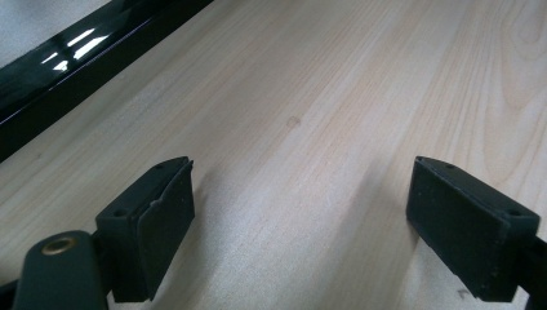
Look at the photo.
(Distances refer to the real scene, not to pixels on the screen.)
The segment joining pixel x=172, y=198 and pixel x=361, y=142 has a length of 3.1 inches.
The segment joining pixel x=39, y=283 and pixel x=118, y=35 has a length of 4.6 inches.
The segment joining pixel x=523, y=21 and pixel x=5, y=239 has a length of 10.4 inches.
